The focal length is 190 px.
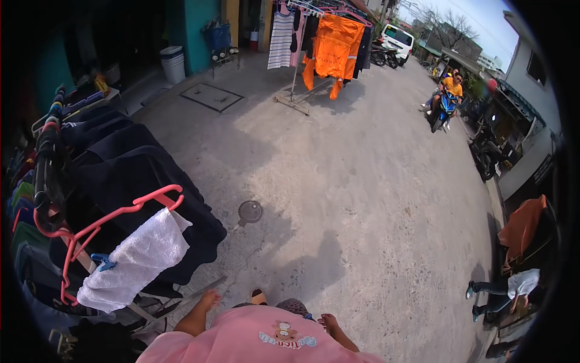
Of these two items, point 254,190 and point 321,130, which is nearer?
point 254,190

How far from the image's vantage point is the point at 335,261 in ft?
4.250

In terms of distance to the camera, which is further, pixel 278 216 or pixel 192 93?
pixel 192 93

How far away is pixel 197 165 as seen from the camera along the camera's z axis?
1.574 metres

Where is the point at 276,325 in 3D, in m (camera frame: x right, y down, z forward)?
(-0.015, 0.270, 0.275)

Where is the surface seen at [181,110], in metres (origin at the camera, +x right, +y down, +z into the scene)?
(-1.412, -0.994, 2.095)

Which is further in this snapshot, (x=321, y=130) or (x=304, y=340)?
(x=321, y=130)

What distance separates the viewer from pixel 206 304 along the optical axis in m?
0.449

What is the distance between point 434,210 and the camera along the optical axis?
1.638 metres

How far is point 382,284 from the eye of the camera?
3.881ft

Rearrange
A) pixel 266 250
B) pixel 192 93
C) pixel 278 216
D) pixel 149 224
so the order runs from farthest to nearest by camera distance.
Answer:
pixel 192 93 > pixel 278 216 > pixel 266 250 > pixel 149 224

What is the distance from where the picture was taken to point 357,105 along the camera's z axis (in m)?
2.533

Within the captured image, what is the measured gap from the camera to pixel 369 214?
1.553 metres

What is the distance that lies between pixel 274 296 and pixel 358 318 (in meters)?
0.659

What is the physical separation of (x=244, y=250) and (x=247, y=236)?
10.5 cm

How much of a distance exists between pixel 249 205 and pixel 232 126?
0.969m

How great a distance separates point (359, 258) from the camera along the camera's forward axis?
4.331ft

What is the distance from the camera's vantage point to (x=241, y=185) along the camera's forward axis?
60.98 inches

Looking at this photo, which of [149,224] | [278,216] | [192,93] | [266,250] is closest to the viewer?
[149,224]

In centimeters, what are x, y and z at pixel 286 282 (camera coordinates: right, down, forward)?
(1.4, 69.1, 115.4)

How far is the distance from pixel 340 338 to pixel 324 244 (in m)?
0.977

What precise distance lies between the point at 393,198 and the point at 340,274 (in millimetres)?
996

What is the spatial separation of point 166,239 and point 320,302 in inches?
47.10
